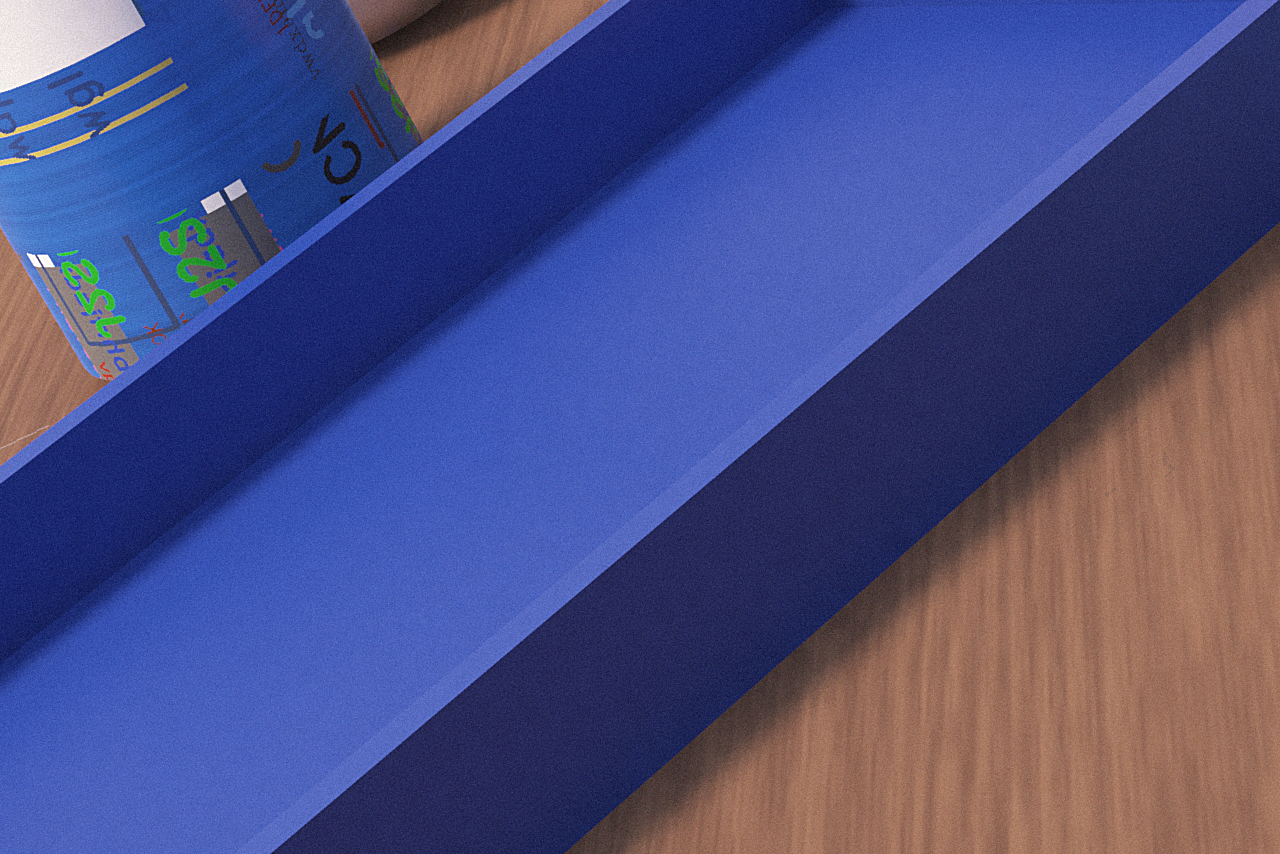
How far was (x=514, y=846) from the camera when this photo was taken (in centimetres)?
57.7

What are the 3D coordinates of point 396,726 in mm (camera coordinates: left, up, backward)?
(33, -40, -571)

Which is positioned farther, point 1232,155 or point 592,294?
point 592,294

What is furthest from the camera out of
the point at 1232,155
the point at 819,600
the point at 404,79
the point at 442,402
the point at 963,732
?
the point at 404,79

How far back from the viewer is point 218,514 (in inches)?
29.14

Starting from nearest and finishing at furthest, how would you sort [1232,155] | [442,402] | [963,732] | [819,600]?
1. [963,732]
2. [819,600]
3. [1232,155]
4. [442,402]

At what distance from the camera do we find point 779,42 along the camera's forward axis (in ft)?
2.665

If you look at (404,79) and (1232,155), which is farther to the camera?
(404,79)

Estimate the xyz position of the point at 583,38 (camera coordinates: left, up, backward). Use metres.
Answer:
(0.010, 0.072, -0.787)

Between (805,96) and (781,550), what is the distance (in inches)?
7.86

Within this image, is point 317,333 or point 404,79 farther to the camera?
point 404,79

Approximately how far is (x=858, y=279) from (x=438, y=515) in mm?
79

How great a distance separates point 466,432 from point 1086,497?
0.151 meters

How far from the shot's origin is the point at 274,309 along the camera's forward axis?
753mm

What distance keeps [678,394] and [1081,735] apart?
0.162m

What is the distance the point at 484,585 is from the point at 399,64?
0.285m

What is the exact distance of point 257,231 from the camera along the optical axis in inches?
31.15

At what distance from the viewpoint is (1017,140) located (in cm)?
71.7

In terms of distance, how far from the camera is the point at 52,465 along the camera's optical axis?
731 millimetres

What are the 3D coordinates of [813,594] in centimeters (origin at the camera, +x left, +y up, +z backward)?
(-2.5, -2.4, -60.3)

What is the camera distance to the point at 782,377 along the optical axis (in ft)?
2.224

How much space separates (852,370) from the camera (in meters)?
0.604
